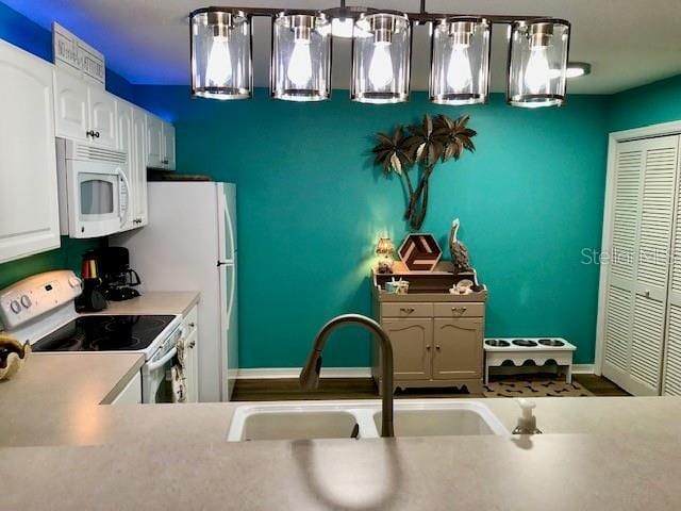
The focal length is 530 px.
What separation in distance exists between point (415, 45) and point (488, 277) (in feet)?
7.43

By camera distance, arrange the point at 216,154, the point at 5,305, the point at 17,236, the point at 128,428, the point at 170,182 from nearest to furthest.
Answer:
1. the point at 128,428
2. the point at 17,236
3. the point at 5,305
4. the point at 170,182
5. the point at 216,154

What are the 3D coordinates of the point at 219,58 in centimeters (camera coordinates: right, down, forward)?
(-29, -47, 126)

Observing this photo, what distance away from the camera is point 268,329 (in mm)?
4500

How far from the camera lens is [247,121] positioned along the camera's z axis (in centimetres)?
429

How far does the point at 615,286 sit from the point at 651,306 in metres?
0.51

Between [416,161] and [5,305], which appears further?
[416,161]

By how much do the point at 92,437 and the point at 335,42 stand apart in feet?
7.85

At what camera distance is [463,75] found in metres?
1.31

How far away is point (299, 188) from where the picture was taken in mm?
4383

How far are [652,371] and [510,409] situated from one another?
9.45ft

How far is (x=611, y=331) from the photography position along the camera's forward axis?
4.52m

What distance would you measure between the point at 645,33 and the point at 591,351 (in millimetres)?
2908

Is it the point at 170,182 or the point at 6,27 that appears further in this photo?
the point at 170,182

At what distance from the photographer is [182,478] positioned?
2.86ft

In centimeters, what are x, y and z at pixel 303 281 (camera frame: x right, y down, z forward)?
(-31, 22, 447)

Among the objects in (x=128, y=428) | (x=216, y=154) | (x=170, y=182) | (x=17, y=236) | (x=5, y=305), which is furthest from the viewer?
(x=216, y=154)

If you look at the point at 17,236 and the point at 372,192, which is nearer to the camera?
the point at 17,236

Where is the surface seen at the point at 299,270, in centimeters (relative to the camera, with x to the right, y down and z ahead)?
(-35, 13, 446)

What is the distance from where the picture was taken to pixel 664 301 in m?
3.81

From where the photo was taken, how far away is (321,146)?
14.3ft

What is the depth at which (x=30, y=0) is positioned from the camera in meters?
2.30

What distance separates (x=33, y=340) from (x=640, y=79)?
4.21 m
